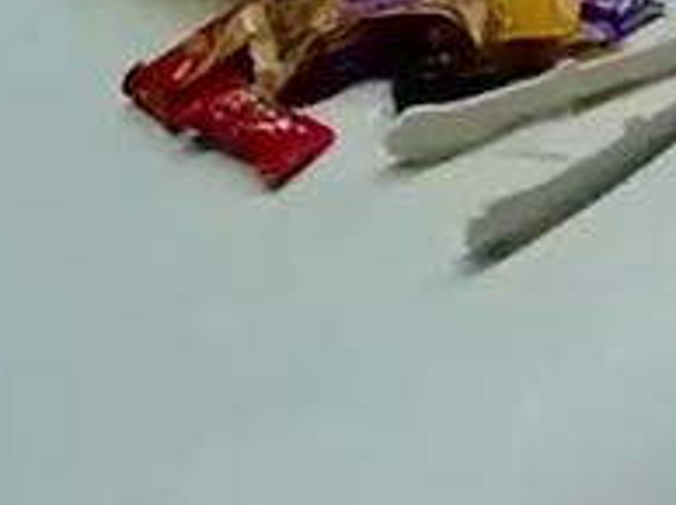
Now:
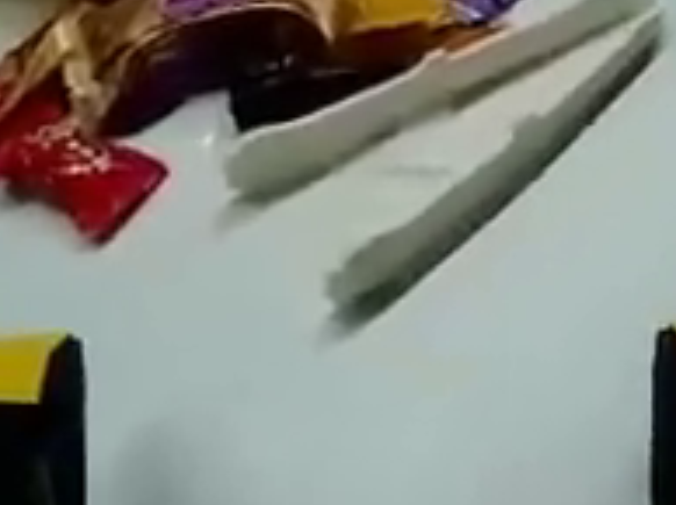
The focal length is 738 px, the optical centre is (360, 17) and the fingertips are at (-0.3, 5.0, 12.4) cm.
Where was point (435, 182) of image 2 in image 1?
[557, 164]
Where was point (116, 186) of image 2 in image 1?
[292, 144]
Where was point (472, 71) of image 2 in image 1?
[594, 80]
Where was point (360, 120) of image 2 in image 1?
[499, 110]
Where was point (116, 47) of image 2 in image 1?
[299, 32]
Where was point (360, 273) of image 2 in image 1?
[494, 224]
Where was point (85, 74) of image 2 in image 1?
[269, 53]
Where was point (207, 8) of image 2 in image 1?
[380, 8]
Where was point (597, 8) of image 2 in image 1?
out of view
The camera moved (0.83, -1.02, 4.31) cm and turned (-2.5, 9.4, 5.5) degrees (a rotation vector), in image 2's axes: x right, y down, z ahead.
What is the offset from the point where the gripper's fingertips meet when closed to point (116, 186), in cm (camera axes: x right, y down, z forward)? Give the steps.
In image 1: (292, 144)
Lens distortion: too large to triangulate
Depth: about 17.8 cm
Right of the camera: about -6.2 cm
Down from the camera: about 4.3 cm
Offset = (right, down, depth) - fingertips = (-6.2, 4.3, 17.8) - (-0.3, 5.0, 12.4) = (-5.9, -0.7, 5.4) cm
Between the fingers? no
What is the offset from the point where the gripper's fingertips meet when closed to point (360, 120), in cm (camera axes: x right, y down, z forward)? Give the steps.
In image 1: (499, 110)
Lens distortion: small
With the camera's turn undone = (499, 110) rotated by (2.5, -9.4, -5.5) degrees = (383, 68)
Shift in y = 68 - 120 = -52 px
Pixels from centre = 68 - 17 = 51 px
Depth = (focal length * move down - pixels from centre * move ahead) / shift = (738 * (-1.02) - 51 * 4.31) / (-52) = (-752.76 - 219.81) / (-52) = -972.57 / (-52) = 18.7 cm
Right of the camera = (x - centre x) * depth / focal length = (360 - 360) * 18.7 / 738 = 0.0 cm
Down from the camera = (y - centre y) * depth / focal length = (120 - 17) * 18.7 / 738 = 2.6 cm
Offset = (right, down, depth) - fingertips = (0.0, 2.6, 18.7) - (-0.3, 5.0, 12.4) = (0.3, -2.4, 6.3) cm
Between the fingers? no
